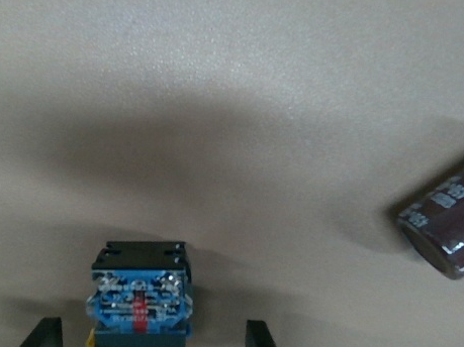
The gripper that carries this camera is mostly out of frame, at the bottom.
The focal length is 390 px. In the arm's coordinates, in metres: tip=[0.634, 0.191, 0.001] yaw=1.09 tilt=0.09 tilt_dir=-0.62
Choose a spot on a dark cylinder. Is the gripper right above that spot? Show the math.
Dark cylinder: at (453, 226)
Where the gripper would land: (156, 335)
Offset right in the image ≈ 0.105 m
Offset up in the image ≈ 0.052 m
Image right, in the arm's axes = (cos(yaw), sin(yaw)) = (cos(1.09), sin(1.09)) = (0.462, 0.887)
Image up, in the arm's axes = (-sin(yaw), cos(yaw)) = (-0.887, 0.462)
Move = offset right × image right + offset up × image up = 0.105 × (0.462, 0.887) + 0.052 × (-0.887, 0.462) = (0.002, 0.117) m
Goal = tip + move = (0.634, 0.191) + (0.002, 0.117) = (0.636, 0.308) m
Distance to move = √(0.002² + 0.117²) = 0.117 m
Lined up (within 0.02 m)? 0.117 ≥ 0.02, so no
